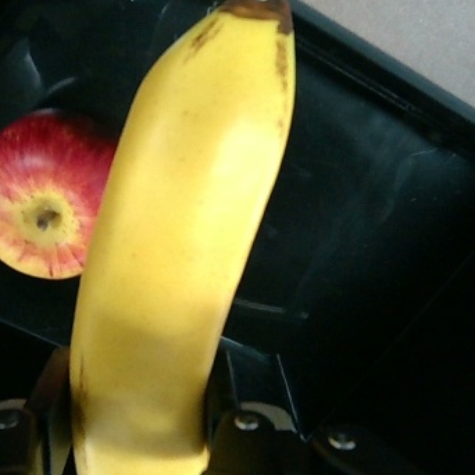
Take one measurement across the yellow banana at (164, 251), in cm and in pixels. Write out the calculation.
Physical size: about 3.8 cm
Edge pixels: (91, 233), (244, 271)
Apparent size = sqrt((244 - 91)^2 + (271 - 233)^2) = 158 px
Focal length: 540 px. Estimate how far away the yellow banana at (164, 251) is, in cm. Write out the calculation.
Distance from the camera = focal length * physical size / apparent size = 540 * 3.8 / 158 = 13.0 cm
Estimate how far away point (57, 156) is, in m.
0.213
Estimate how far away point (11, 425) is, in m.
0.116
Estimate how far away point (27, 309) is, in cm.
31.6
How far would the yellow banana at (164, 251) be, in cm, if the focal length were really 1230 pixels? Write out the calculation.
Distance from the camera = focal length * physical size / apparent size = 1230 * 3.8 / 158 = 29.6 cm
